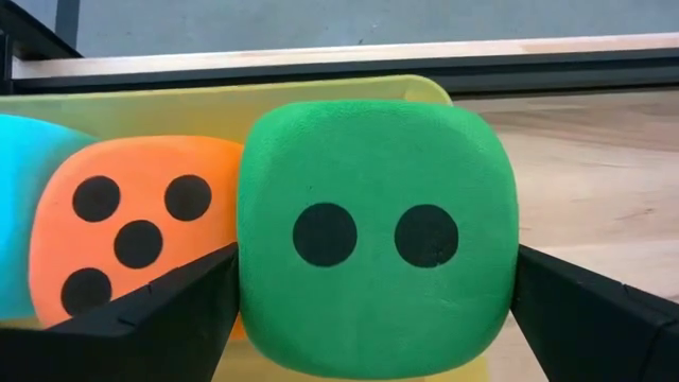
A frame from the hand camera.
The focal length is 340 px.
<question>A person stands in front of the camera, facing it. Which of their hands, right or left, is farther from the orange die at 134,239?</question>
<answer>left</answer>
<question>Which side of the frame, left or right, holds the teal die at 25,202?</question>
<answer>left</answer>
<question>Would an arrow drawn from the gripper pointing away from the teal die at 25,202 aim to the right or left?</question>
<answer>right</answer>
<question>A speaker who always confuses left and right asks for 'the left one' of the green die at 378,239 and the orange die at 134,239 in this picture. Which do they actually want, the orange die at 134,239 or the green die at 378,239?</question>
<answer>the green die</answer>
